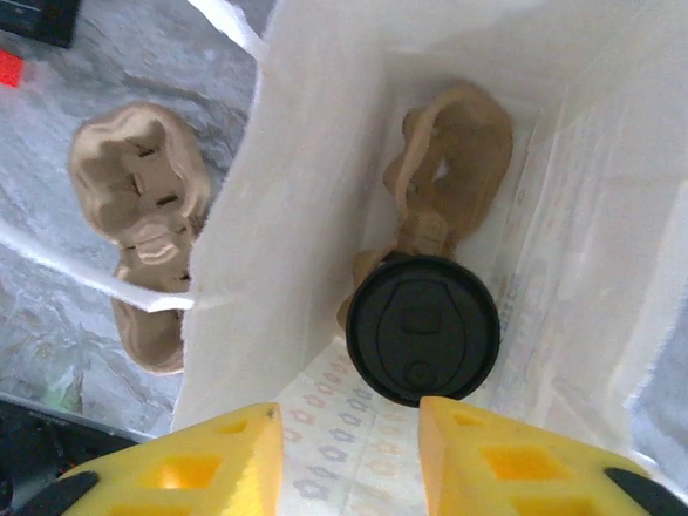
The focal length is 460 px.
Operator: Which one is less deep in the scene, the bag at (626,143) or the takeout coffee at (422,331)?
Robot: the bag
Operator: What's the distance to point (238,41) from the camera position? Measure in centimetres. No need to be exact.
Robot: approx. 12 cm
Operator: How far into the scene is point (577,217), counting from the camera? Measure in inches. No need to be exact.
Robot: approx. 7 in
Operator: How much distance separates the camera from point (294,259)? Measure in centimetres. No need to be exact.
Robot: approx. 24 cm
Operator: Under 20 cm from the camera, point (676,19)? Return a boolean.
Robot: true
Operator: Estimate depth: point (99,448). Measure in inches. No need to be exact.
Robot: approx. 17 in
